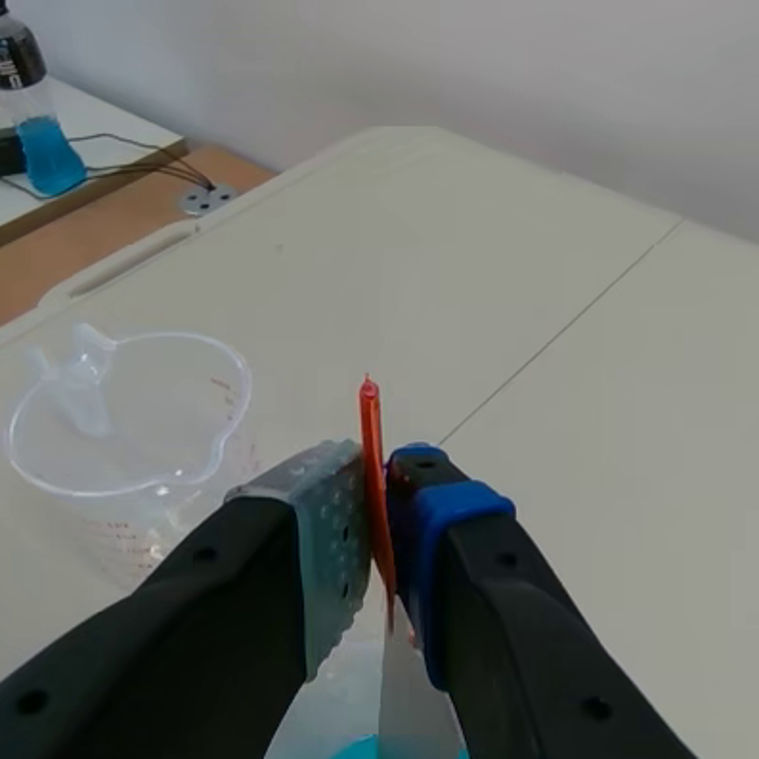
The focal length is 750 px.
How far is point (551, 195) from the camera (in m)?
0.554
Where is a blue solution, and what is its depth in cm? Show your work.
Location: (54, 167)
Edge pixels: (27, 165), (69, 143)
Apparent size = sqrt((69 - 27)^2 + (165 - 143)^2) = 47 px
Real size: about 5.9 cm
Depth = focal length * real size / apparent size = 750 * 5.9 / 47 = 94.1 cm
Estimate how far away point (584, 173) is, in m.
0.716
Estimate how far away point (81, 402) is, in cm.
31.8
